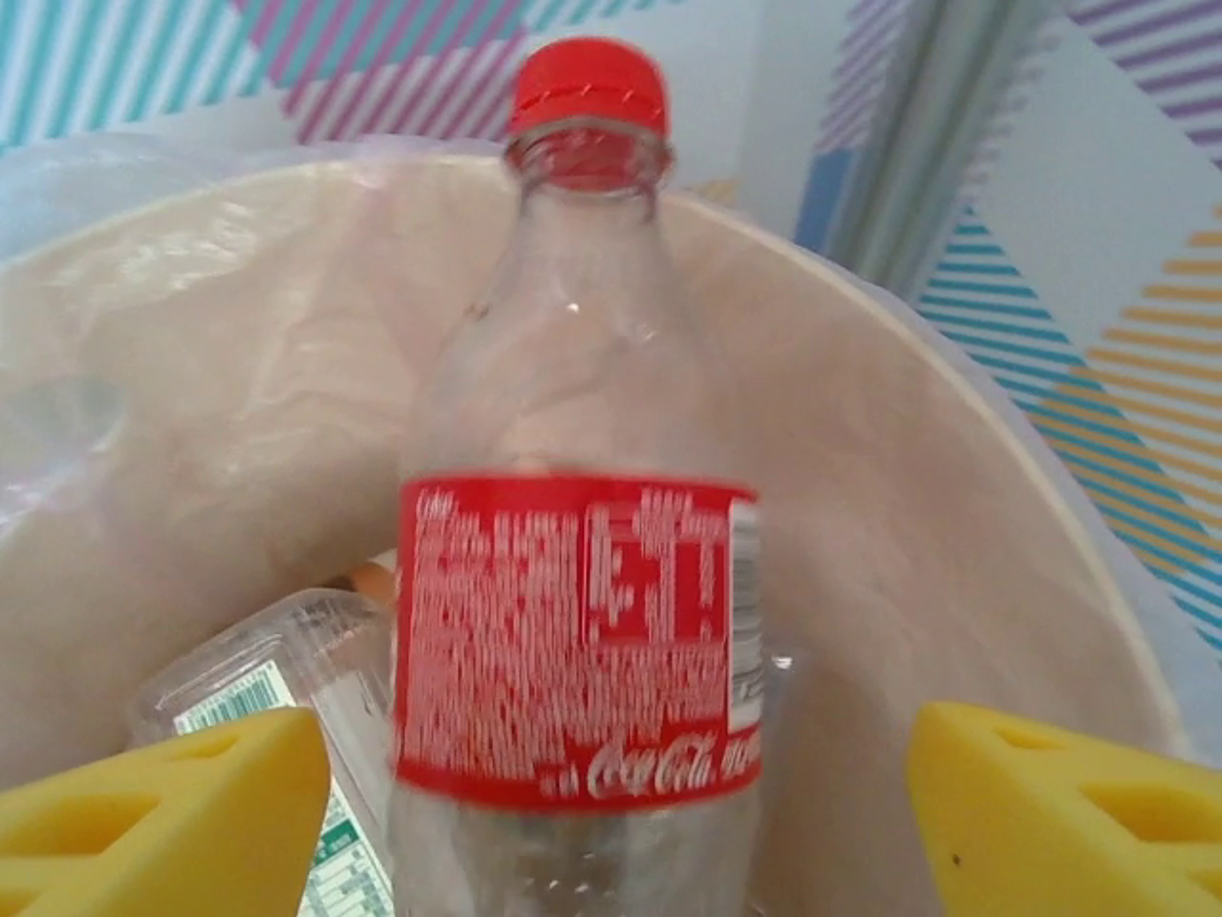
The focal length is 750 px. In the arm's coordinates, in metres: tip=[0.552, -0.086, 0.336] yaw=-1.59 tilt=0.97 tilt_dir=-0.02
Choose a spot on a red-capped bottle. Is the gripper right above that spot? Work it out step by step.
Red-capped bottle: at (579, 663)
Spot straight below the gripper: (614, 765)
Offset right in the image ~ -0.004 m
Offset up in the image ~ 0.013 m
Image right, in the arm's axes = (cos(yaw), sin(yaw)) = (cos(-1.59), sin(-1.59)) = (-0.019, -1.000)
Image up, in the arm's axes = (-sin(yaw), cos(yaw)) = (1.000, -0.019)
Move = offset right * image right + offset up * image up = -0.004 * (-0.019, -1.000) + 0.013 * (1.000, -0.019) = (0.013, 0.004) m
New position = tip + move = (0.552, -0.086) + (0.013, 0.004) = (0.565, -0.082) m
Length of the move = sqrt(0.013**2 + 0.004**2) = 0.014 m
Lined up (within 0.02 m)? 0.014 < 0.02, so yes
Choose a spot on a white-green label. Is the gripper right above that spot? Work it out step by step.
White-green label: at (350, 887)
Spot straight below the gripper: (614, 765)
Offset right in the image ~ -0.056 m
Offset up in the image ~ -0.016 m
Image right, in the arm's axes = (cos(yaw), sin(yaw)) = (cos(-1.59), sin(-1.59)) = (-0.019, -1.000)
Image up, in the arm's axes = (-sin(yaw), cos(yaw)) = (1.000, -0.019)
Move = offset right * image right + offset up * image up = -0.056 * (-0.019, -1.000) + (-0.016) * (1.000, -0.019) = (-0.015, 0.056) m
New position = tip + move = (0.552, -0.086) + (-0.015, 0.056) = (0.537, -0.030) m
Length of the move = sqrt((-0.015)**2 + 0.056**2) = 0.058 m
Lined up (within 0.02 m)? 0.058 >= 0.02, so no
